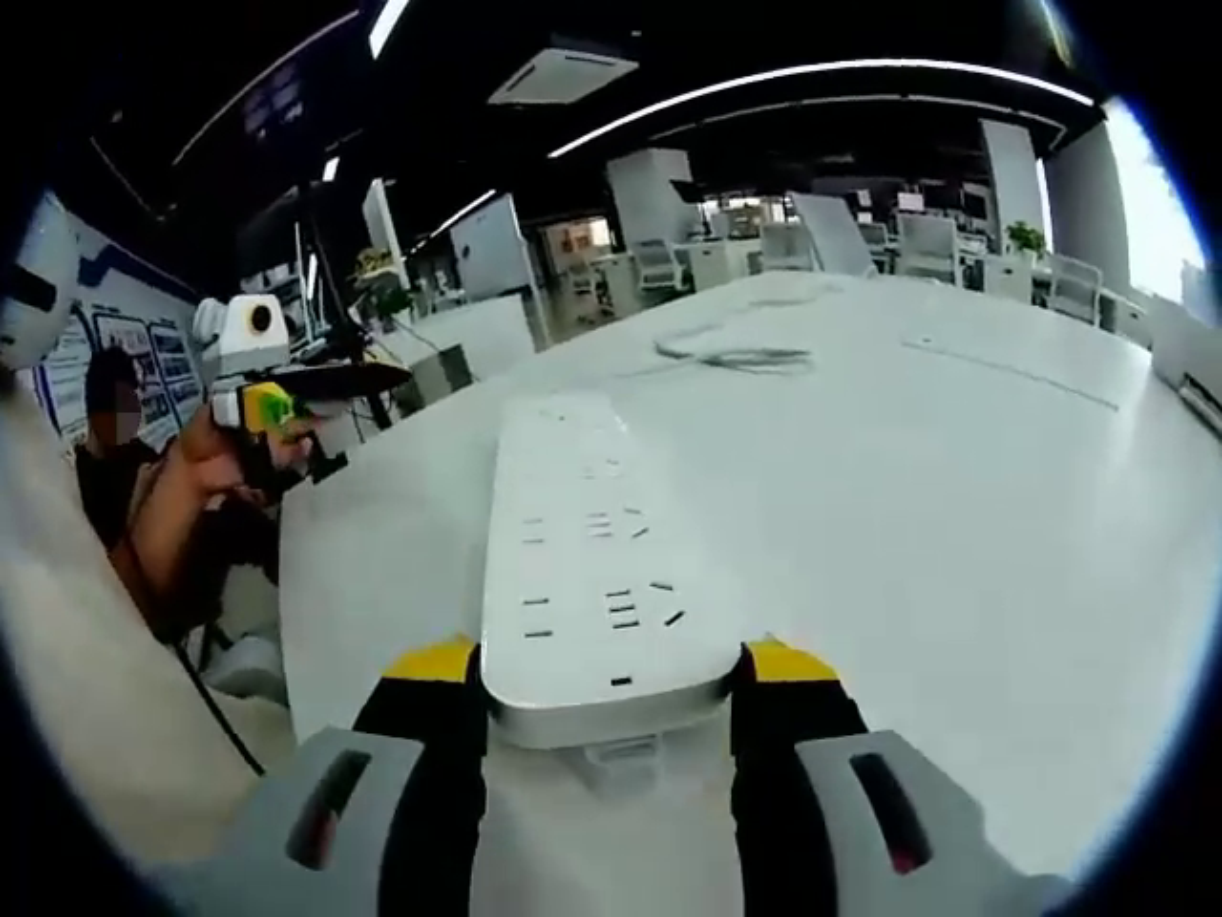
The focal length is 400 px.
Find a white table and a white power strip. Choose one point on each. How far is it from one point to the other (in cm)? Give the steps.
White table: at (917, 516), depth ≈ 15.2 cm
White power strip: at (587, 554), depth ≈ 12.6 cm
Difference in the image plane ≈ 15.6 cm
Depth difference = 15.2 − 12.6 = 2.6 cm
Total distance = √(difference in the image plane² + depth difference²) = √(15.6² + 2.6²) = 15.8 cm
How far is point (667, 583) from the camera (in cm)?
11.3
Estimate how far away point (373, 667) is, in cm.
14.3
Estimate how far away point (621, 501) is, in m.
0.155
